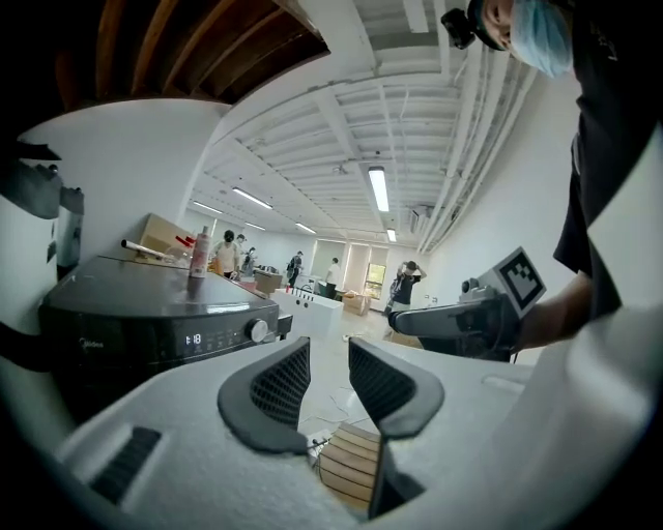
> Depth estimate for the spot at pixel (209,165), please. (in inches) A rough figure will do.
98
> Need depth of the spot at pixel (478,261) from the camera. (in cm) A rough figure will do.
153
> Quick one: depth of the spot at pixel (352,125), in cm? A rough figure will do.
144
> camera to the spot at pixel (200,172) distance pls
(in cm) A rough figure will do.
275
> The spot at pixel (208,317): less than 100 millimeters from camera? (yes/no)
no
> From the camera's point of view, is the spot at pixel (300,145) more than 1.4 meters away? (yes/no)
yes
